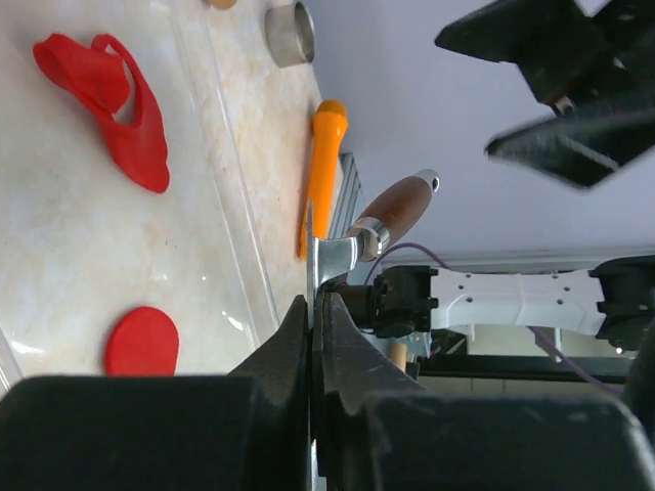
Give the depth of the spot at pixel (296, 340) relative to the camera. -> 10 cm.
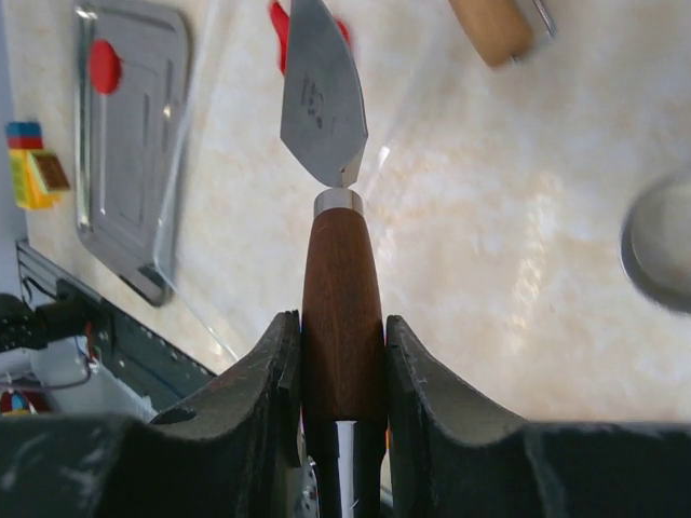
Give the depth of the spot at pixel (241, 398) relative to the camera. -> 8 cm.
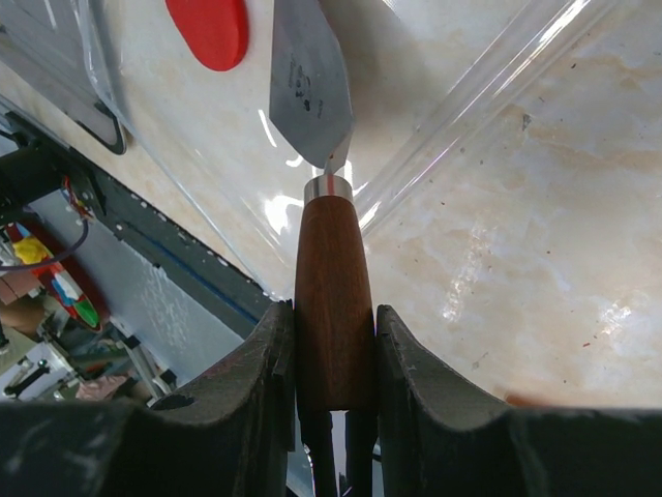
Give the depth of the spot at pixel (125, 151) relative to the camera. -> 42 cm.
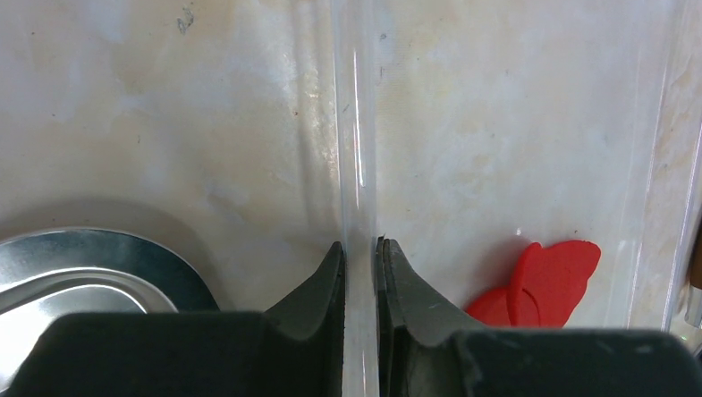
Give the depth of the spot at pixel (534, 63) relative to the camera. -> 18 cm.
